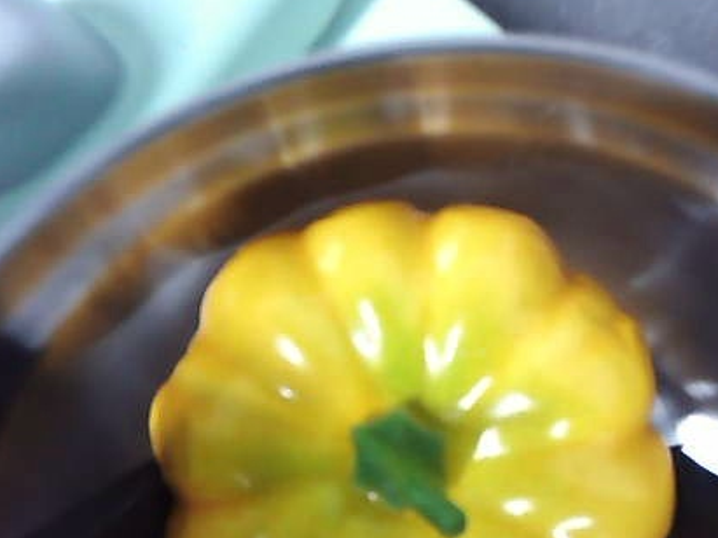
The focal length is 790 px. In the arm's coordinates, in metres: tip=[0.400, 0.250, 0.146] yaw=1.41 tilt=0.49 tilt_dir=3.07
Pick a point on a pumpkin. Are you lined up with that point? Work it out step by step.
Pumpkin: at (413, 456)
Spot straight below the gripper: (421, 478)
Gap right in the image ≈ 0.000 m
Gap up in the image ≈ 0.005 m
Image right, in the arm's axes = (cos(yaw), sin(yaw)) = (cos(1.41), sin(1.41)) = (0.160, 0.987)
Image up, in the arm's axes = (-sin(yaw), cos(yaw)) = (-0.987, 0.160)
Move = gap right × image right + gap up × image up = 0.000 × (0.160, 0.987) + 0.005 × (-0.987, 0.160) = (-0.005, 0.001) m
New position = tip + move = (0.400, 0.250) + (-0.005, 0.001) = (0.395, 0.251) m
Length of the move = √((-0.005)² + 0.001²) = 0.005 m
Lined up (within 0.02 m)? 0.005 < 0.02, so yes
